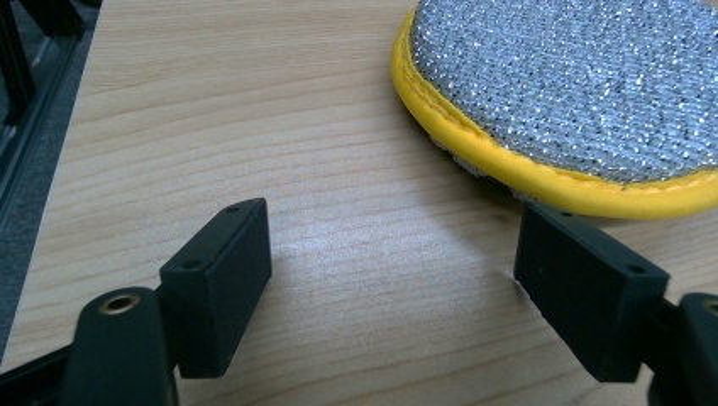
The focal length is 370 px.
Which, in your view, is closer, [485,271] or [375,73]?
[485,271]

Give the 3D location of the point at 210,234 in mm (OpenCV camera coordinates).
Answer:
(-29, 6, 72)

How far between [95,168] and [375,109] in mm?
97

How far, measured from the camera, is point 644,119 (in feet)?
0.348

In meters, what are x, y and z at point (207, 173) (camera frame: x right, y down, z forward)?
(-0.049, -0.010, 0.120)

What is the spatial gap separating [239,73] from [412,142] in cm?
7.3

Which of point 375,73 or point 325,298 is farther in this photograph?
point 375,73

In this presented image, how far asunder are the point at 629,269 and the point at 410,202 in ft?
0.211

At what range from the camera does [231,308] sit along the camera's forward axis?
69 millimetres

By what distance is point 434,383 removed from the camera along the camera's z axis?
0.305ft

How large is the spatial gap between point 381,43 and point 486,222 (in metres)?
0.089

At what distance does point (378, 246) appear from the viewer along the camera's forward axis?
0.111 meters

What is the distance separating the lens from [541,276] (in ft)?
0.274

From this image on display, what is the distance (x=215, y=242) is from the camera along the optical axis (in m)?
0.069

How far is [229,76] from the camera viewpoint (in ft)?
0.466

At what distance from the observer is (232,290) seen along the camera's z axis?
0.228ft

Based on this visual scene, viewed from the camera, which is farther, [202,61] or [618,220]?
[202,61]
